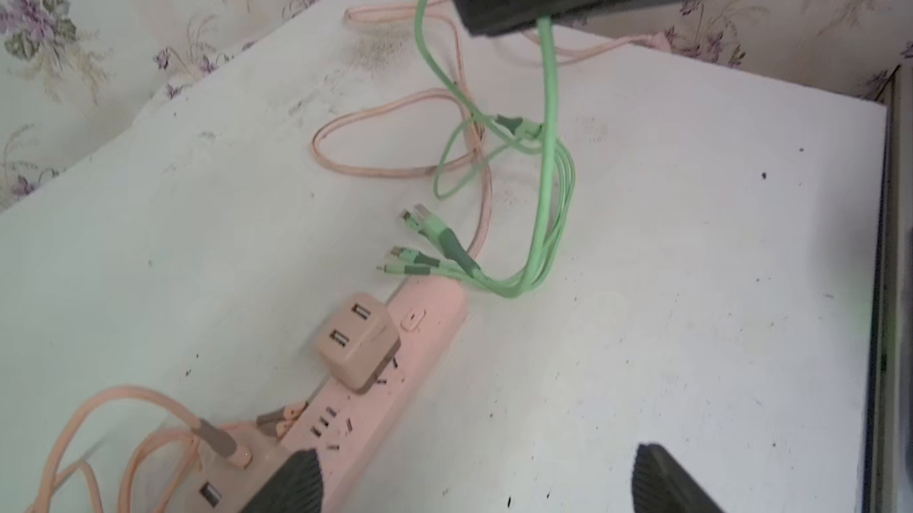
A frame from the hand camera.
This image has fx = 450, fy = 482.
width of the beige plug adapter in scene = 4.4 centimeters
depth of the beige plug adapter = 24.9 centimeters
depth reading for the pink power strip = 26.6 centimeters
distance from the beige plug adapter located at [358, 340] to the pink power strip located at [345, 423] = 5.5 centimeters
